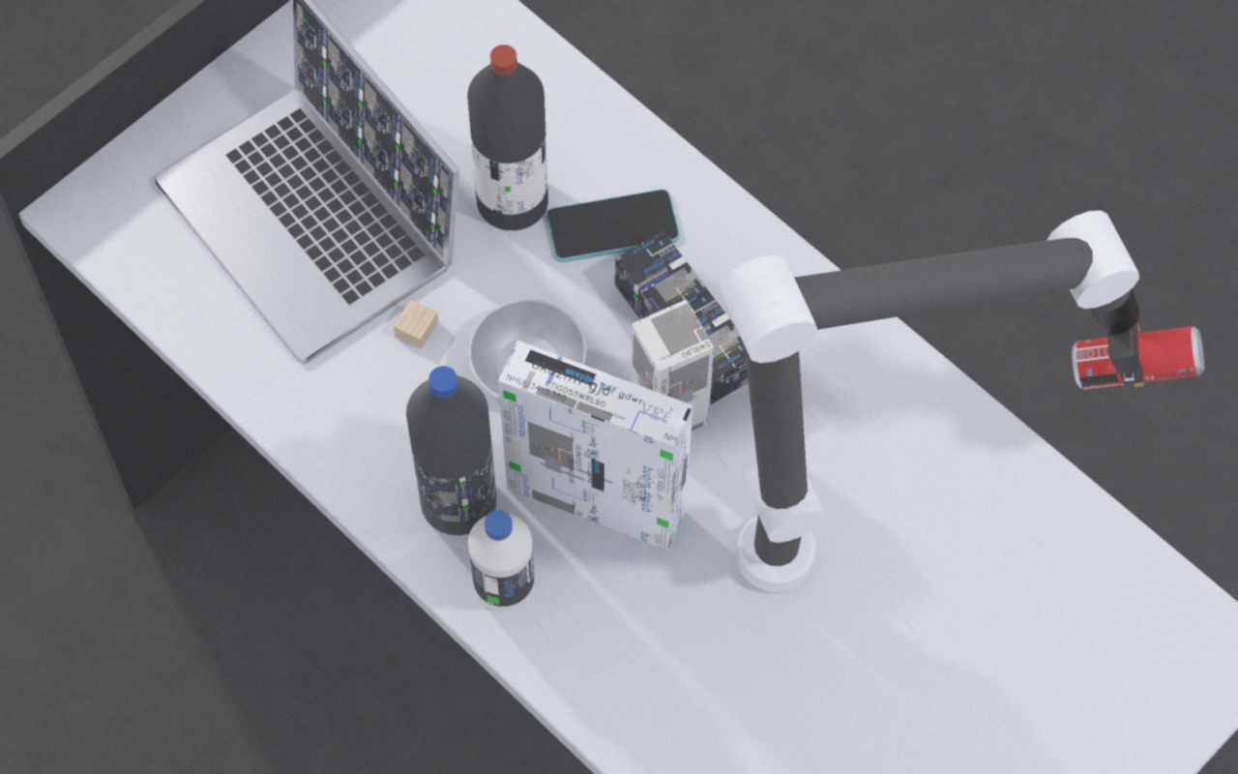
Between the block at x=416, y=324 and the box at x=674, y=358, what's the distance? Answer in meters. 0.37m
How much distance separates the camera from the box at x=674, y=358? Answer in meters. 2.72m
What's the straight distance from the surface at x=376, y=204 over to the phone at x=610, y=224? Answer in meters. 0.28m
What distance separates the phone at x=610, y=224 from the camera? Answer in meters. 3.01m
